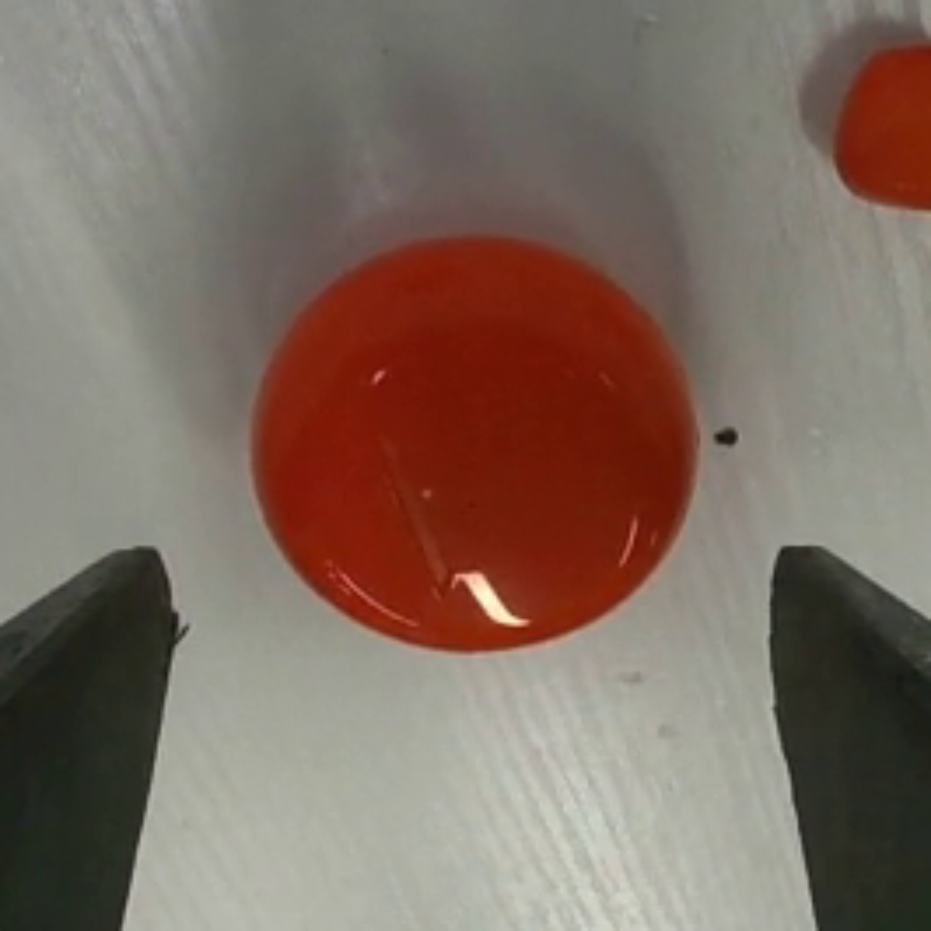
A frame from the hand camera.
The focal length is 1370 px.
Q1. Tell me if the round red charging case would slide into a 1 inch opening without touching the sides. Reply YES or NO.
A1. NO

